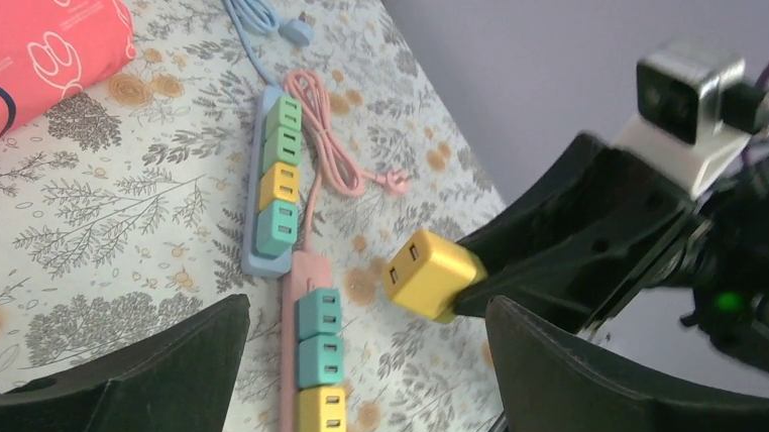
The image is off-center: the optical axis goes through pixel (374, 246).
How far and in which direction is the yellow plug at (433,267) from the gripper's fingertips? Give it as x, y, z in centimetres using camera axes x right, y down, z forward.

(3.2, -0.8, 7.0)

